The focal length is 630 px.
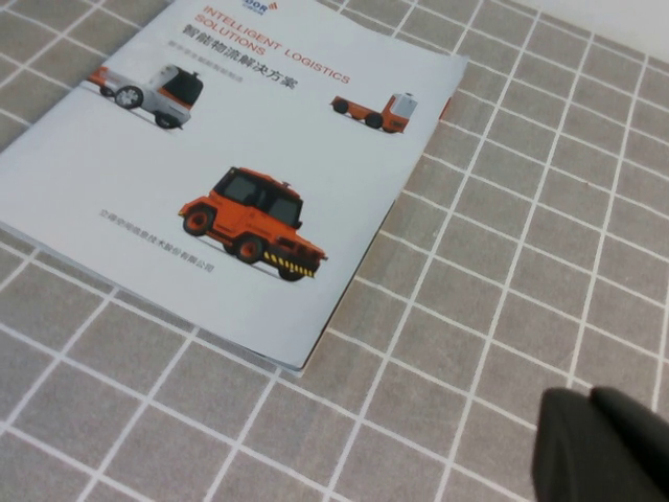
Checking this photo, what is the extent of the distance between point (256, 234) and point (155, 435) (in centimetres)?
12.7

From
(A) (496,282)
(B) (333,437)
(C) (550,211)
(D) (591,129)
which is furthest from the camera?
(D) (591,129)

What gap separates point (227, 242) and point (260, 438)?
0.377 feet

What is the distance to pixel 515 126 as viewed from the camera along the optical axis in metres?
0.472

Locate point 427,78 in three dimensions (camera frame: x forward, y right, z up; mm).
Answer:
(480, 71, 140)

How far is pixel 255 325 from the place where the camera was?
0.336 meters

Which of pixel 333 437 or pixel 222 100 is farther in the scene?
pixel 222 100

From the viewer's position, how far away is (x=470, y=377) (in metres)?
0.346

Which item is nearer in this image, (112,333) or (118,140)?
(112,333)

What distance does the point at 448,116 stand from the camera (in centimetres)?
46.2

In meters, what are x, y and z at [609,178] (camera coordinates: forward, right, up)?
(0.459, 0.199, 0.062)

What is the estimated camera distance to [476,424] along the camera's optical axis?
0.331 metres

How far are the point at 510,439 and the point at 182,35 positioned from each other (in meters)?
0.344

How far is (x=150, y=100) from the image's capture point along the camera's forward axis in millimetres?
412

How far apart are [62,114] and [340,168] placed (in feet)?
0.570

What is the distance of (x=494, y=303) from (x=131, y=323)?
20.6cm

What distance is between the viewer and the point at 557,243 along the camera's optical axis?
41.4 cm

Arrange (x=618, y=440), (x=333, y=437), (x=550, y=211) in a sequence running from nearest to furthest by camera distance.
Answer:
1. (x=618, y=440)
2. (x=333, y=437)
3. (x=550, y=211)

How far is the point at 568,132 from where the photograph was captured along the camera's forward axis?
479 mm

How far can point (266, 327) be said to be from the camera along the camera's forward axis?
0.336 metres

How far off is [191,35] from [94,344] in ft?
0.807

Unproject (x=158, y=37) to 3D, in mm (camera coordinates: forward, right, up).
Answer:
(446, -121, 159)

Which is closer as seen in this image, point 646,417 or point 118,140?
point 646,417
